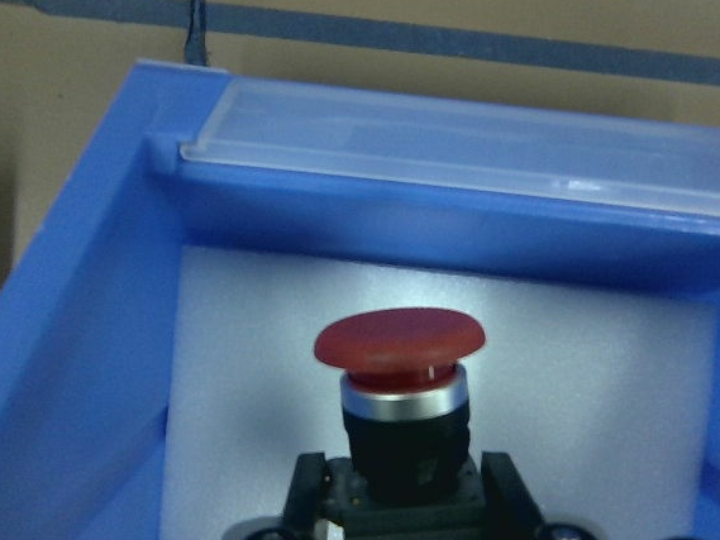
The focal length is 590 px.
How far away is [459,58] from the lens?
214 millimetres

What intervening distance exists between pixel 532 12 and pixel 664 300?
11.1cm

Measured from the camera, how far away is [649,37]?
8.37 inches

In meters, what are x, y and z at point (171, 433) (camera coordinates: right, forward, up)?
(-0.061, 0.189, -0.053)

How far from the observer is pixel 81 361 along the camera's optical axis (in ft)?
0.408

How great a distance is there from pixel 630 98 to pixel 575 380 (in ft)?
0.345

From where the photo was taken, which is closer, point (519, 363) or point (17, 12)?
point (519, 363)

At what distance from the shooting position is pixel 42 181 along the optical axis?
215mm

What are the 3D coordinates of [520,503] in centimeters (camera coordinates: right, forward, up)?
(3.3, 11.9, -4.7)

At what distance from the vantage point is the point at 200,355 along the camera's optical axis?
0.617 ft

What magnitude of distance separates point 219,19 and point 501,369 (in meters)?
0.157

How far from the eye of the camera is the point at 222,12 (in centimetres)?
21.1

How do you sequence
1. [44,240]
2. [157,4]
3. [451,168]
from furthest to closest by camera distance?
[157,4] → [451,168] → [44,240]

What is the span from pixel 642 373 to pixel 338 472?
0.356 feet

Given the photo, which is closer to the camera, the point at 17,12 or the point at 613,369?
the point at 613,369

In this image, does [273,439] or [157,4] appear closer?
[273,439]

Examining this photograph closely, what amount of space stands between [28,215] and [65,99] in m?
0.045

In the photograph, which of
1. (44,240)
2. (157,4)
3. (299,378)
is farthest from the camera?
(157,4)

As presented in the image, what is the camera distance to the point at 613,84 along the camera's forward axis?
21.4 centimetres

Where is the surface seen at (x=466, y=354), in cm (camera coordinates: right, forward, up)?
(2.4, 13.2, -1.9)

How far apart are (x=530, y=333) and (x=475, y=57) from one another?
0.332 ft

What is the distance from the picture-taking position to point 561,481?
19.2cm

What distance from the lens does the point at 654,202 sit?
15.0cm
